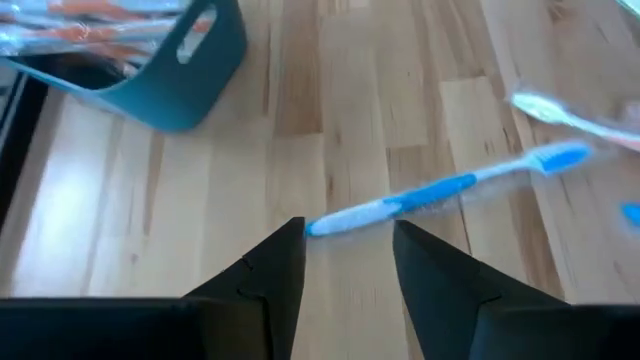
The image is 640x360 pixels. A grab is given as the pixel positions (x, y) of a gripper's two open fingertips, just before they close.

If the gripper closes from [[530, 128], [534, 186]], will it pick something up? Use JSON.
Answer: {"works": false, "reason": "slips"}

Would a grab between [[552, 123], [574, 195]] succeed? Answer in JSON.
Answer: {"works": true}

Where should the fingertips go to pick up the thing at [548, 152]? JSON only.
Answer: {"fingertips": [[554, 131], [557, 191]]}

